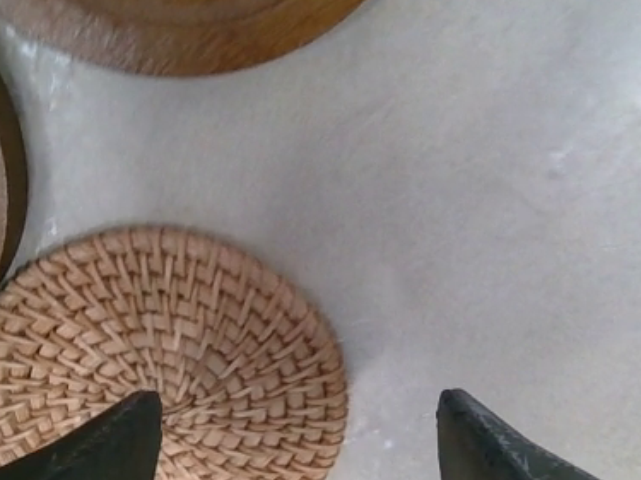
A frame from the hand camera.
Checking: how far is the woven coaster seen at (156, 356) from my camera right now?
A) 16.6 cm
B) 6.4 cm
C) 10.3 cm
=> A) 16.6 cm
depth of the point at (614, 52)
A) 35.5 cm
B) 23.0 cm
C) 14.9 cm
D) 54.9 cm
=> C) 14.9 cm
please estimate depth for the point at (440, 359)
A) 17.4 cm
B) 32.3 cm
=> A) 17.4 cm
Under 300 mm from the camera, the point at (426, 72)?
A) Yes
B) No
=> A) Yes
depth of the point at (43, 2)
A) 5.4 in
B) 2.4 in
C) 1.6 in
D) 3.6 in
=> A) 5.4 in
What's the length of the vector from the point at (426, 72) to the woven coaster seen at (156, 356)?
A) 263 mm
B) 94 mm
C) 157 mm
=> B) 94 mm
